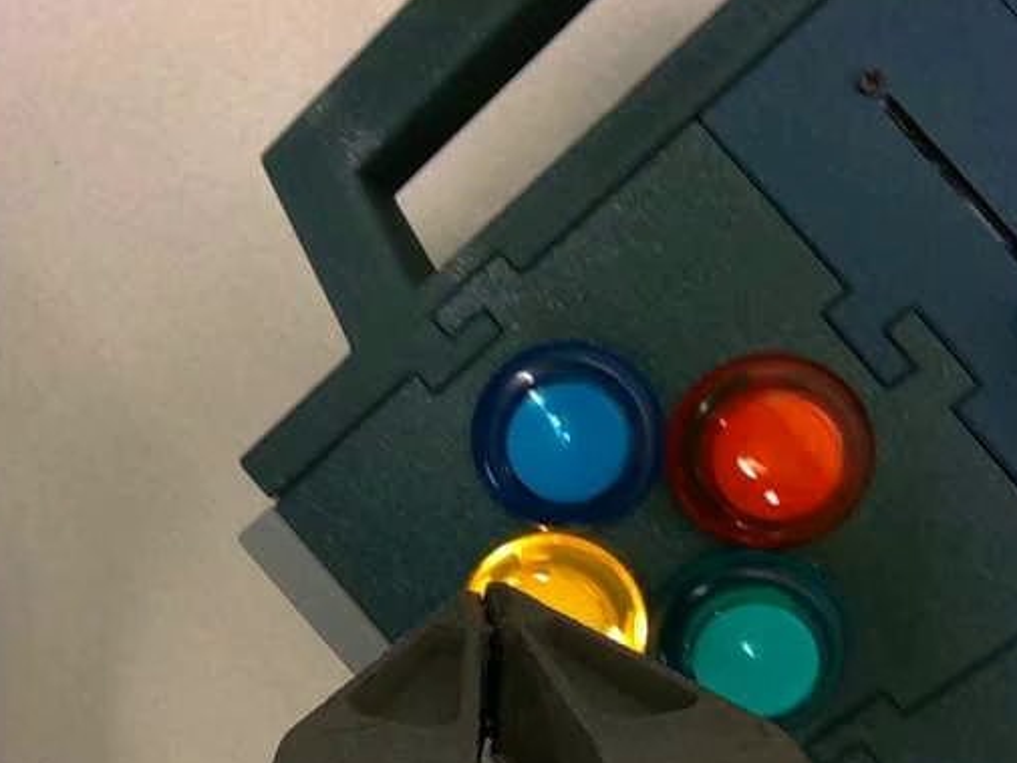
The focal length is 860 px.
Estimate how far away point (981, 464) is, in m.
0.138
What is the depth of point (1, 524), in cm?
27.4
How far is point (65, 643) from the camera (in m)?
0.276
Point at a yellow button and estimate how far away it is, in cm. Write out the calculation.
Position in the image: (562, 568)
Edge pixels: (493, 552), (646, 608)
Apparent size = √((646 - 493)² + (608 - 552)²) = 163 px
Real size ≈ 2.8 cm
Distance from the camera = focal length × real size / apparent size = 860 × 2.8 / 163 = 14.8 cm
